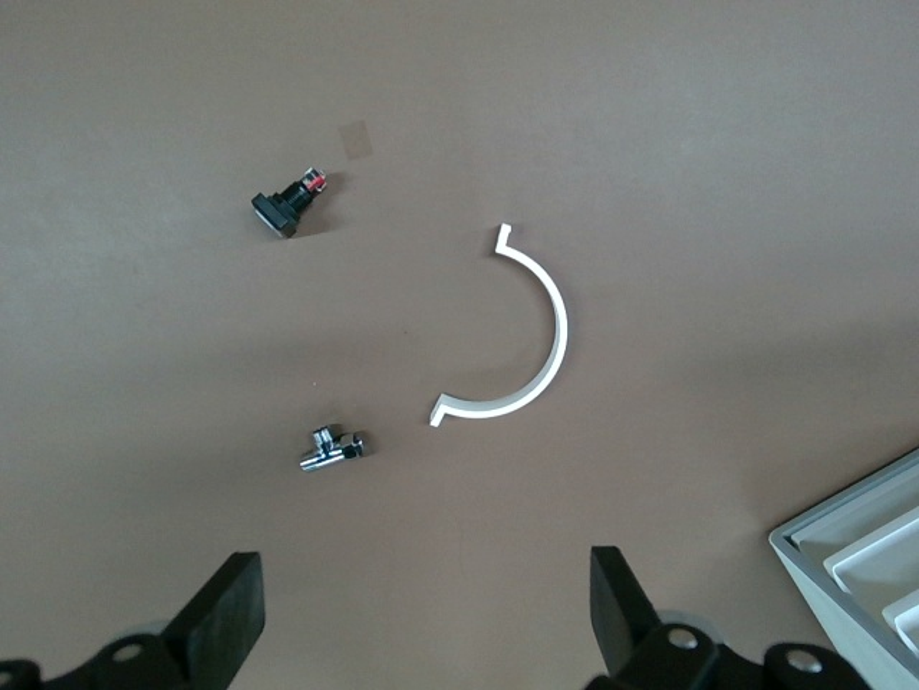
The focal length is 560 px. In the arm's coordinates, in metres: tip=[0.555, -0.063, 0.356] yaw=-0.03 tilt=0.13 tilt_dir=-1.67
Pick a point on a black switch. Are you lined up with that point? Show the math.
Black switch: at (287, 210)
Going straight down, the gripper lands at: (456, 333)
Error right in the image ≈ -0.137 m
Error up in the image ≈ 0.113 m
Image right, in the arm's axes = (cos(yaw), sin(yaw)) = (cos(-0.03), sin(-0.03)) = (1.000, -0.030)
Image up, in the arm's axes = (-sin(yaw), cos(yaw)) = (0.030, 1.000)
Move = error right · image right + error up · image up = -0.137 · (1.000, -0.030) + 0.113 · (0.030, 1.000) = (-0.134, 0.117) m
Target = tip + move = (0.555, -0.063) + (-0.134, 0.117) = (0.421, 0.054) m
Distance to move = √((-0.134)² + 0.117²) = 0.178 m
Lined up (within 0.02 m)? 0.178 ≥ 0.02, so no
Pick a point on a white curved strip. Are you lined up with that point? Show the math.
White curved strip: at (562, 329)
Going straight down, the gripper lands at: (456, 333)
Error right in the image ≈ 0.096 m
Error up in the image ≈ 0.005 m
Image right, in the arm's axes = (cos(yaw), sin(yaw)) = (cos(-0.03), sin(-0.03)) = (1.000, -0.030)
Image up, in the arm's axes = (-sin(yaw), cos(yaw)) = (0.030, 1.000)
Move = error right · image right + error up · image up = 0.096 · (1.000, -0.030) + 0.005 · (0.030, 1.000) = (0.096, 0.002) m
Target = tip + move = (0.555, -0.063) + (0.096, 0.002) = (0.651, -0.061) m
Distance to move = √(0.096² + 0.002²) = 0.096 m
Lined up (within 0.02 m)? 0.096 ≥ 0.02, so no
